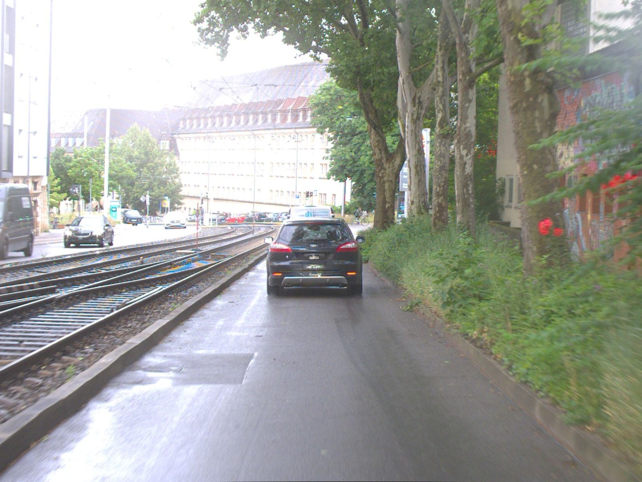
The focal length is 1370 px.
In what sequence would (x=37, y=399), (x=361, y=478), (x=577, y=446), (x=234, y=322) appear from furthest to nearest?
(x=234, y=322) > (x=37, y=399) > (x=577, y=446) > (x=361, y=478)

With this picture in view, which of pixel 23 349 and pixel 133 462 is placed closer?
pixel 133 462

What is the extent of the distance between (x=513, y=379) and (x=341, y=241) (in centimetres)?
1295

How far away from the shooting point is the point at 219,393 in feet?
36.4

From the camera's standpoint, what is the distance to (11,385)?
1196 cm

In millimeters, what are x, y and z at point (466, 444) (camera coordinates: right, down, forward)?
(926, 1288, 8766)

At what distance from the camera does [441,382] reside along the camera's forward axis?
11878mm

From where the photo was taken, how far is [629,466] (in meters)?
7.59

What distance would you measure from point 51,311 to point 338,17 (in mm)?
31571

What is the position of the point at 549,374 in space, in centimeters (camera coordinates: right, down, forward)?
(182, 105, 1090)

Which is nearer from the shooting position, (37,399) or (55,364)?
(37,399)

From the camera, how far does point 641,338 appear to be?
293 inches

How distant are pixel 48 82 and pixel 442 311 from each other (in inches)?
2525

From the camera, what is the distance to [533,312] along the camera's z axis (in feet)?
42.6

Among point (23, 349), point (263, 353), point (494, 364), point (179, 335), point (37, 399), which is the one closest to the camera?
point (37, 399)

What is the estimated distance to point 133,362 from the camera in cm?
1315

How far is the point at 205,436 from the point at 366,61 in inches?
1578

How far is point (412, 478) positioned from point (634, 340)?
56.7 inches

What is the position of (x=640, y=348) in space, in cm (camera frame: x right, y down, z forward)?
(176, 59, 757)

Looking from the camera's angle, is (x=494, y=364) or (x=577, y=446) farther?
(x=494, y=364)

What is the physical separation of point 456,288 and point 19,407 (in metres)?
8.63

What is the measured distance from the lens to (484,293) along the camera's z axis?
55.7ft

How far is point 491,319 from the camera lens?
1503cm
